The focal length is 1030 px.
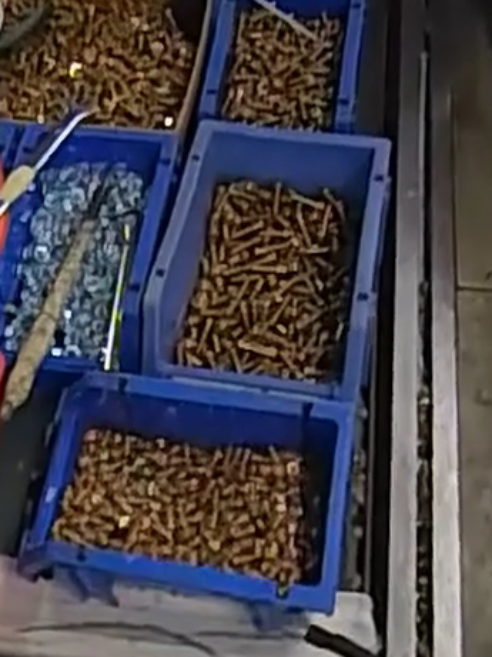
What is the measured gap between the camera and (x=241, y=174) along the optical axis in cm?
65.3

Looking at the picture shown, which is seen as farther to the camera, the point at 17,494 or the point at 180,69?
the point at 180,69

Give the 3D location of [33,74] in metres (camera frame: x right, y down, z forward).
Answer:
(-0.156, -0.185, 0.732)

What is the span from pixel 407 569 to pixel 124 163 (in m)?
0.297

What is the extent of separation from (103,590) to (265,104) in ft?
1.060

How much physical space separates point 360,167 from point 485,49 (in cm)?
22.0

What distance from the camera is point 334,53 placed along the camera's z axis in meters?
0.703

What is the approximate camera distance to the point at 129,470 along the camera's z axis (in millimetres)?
565

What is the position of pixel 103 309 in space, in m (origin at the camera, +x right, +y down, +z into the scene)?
(-0.086, -0.012, 0.622)

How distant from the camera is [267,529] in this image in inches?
21.40

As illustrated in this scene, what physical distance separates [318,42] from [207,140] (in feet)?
0.463

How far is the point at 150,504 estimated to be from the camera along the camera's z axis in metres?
0.556

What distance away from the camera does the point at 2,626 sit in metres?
0.544

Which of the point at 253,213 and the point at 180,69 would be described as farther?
the point at 180,69

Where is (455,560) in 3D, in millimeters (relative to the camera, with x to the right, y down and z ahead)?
(115, 126, 591)

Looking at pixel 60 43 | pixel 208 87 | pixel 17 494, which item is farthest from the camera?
pixel 60 43

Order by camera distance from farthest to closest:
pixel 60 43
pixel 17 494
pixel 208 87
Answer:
pixel 60 43 > pixel 208 87 > pixel 17 494

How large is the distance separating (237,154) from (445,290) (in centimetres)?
16.8

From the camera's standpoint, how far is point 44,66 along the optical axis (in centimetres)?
73.7

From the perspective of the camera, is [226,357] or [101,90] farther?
[101,90]

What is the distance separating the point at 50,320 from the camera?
0.593m

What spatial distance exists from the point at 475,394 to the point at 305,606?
209 mm

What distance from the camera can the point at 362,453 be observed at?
603 millimetres
